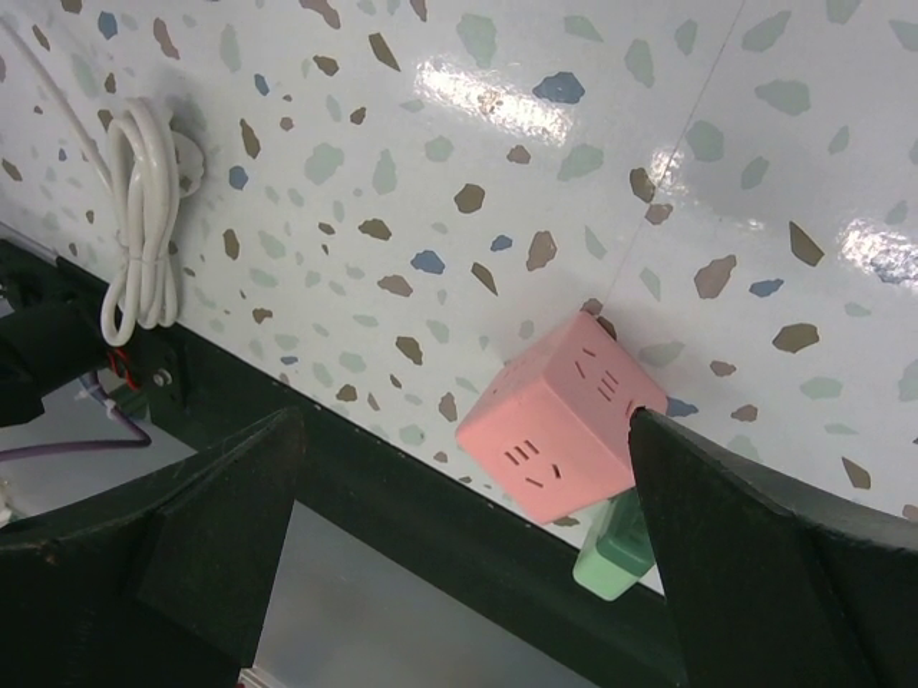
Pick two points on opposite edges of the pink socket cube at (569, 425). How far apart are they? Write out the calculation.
True size ≈ 8.0 cm
Opposite edges: (503, 488), (636, 363)
Size in the image = √((636 − 503)² + (488 − 363)²) = 183 px
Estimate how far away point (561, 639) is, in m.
0.384
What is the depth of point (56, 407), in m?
0.573
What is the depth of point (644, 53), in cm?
19.4
